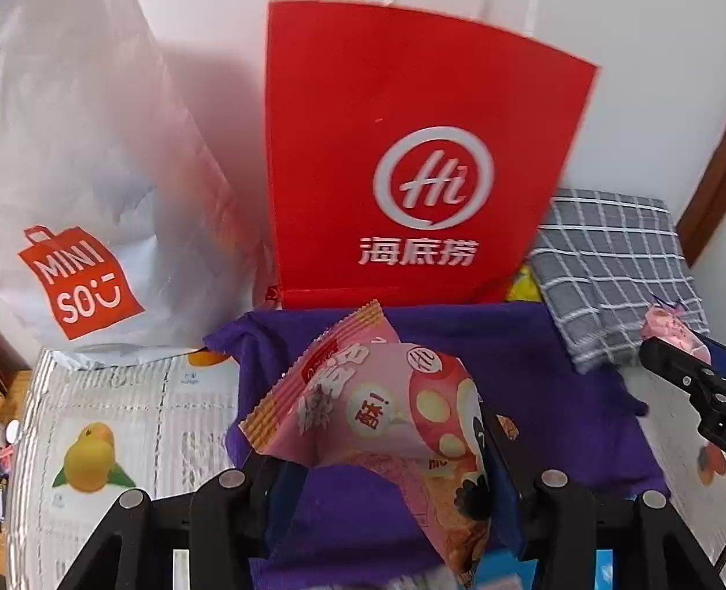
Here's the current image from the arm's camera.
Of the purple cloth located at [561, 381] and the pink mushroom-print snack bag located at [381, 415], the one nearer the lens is the pink mushroom-print snack bag.
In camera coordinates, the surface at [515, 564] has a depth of 6 in.
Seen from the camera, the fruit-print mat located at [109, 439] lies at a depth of 9 in.
